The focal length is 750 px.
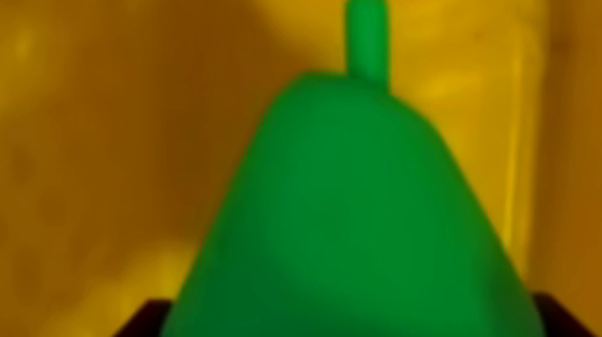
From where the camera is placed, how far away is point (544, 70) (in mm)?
216

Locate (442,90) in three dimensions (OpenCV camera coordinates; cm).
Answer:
(4.2, -2.3, 22.0)

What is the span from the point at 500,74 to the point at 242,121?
0.078 metres

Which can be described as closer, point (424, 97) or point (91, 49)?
point (91, 49)

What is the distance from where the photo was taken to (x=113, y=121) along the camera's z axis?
0.197m

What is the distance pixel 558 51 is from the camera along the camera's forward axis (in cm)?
21.1

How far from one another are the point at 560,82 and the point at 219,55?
0.100 m

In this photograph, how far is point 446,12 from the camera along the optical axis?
0.215m

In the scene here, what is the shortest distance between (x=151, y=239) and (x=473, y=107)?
4.03 inches

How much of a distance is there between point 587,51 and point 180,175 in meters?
0.121

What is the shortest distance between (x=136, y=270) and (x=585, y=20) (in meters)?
0.146

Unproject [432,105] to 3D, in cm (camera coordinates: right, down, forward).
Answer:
(3.9, -1.9, 22.1)

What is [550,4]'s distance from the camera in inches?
8.24

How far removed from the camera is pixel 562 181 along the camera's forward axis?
21.4cm

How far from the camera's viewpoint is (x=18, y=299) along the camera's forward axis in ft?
0.564

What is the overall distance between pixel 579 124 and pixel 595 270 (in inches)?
1.67

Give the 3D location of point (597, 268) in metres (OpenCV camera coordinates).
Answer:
(0.085, 0.028, 0.202)

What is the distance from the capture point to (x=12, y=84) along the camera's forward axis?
0.165 meters

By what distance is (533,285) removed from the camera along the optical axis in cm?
22.5
